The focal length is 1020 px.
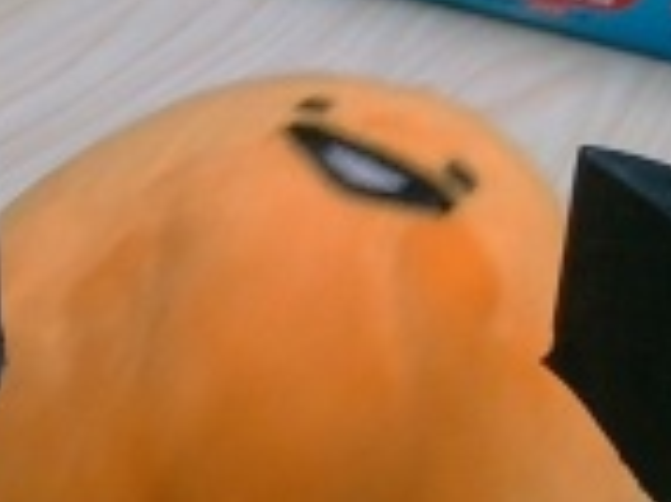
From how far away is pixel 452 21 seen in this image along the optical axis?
1.203 ft

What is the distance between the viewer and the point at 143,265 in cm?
14.5

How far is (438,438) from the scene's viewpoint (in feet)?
0.467

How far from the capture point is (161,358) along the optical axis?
13.8cm

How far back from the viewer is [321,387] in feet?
0.449

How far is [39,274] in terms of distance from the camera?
0.146 meters

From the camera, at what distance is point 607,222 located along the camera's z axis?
0.329ft

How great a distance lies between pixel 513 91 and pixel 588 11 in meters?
0.040

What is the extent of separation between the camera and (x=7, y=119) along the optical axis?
304 mm

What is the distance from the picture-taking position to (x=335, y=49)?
13.69 inches

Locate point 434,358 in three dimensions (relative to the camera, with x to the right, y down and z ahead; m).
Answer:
(0.013, 0.014, 0.146)

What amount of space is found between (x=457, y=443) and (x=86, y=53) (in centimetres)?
23.1

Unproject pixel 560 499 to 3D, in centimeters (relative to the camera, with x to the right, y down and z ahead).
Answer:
(3.0, 3.4, 15.0)

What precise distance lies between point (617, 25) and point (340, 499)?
26.1cm

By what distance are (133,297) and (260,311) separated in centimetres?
1.8

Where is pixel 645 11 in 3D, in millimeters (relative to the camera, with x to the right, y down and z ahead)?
(101, -80, 347)
